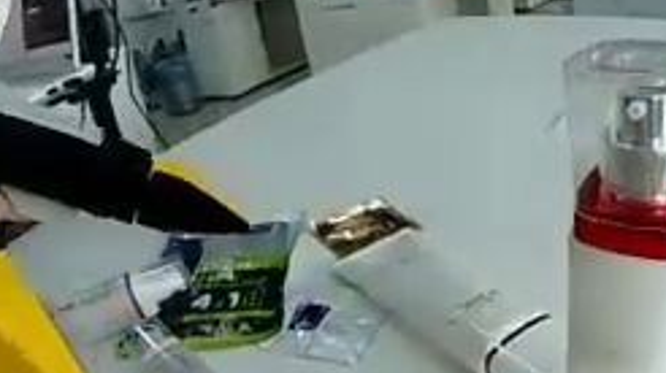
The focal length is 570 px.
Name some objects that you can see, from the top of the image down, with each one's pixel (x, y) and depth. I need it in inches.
1. green packet: [236, 293], 14.4 in
2. small white tube: [106, 309], 13.2 in

